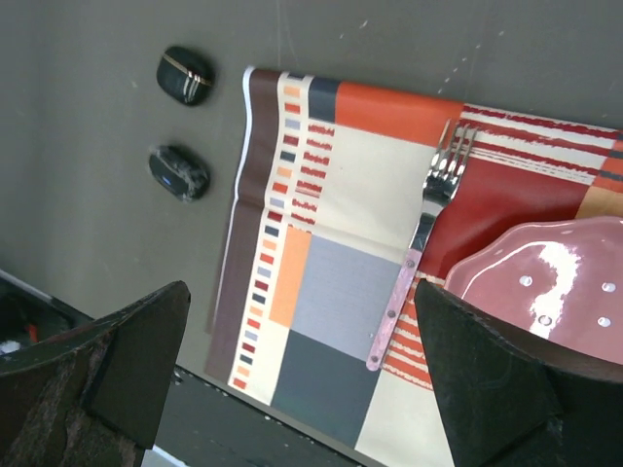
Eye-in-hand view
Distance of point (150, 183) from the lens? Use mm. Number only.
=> 398
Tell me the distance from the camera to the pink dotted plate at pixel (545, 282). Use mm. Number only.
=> 267
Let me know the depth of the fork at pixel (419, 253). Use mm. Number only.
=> 298
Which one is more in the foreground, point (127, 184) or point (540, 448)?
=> point (540, 448)
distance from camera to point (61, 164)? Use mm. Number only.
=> 443
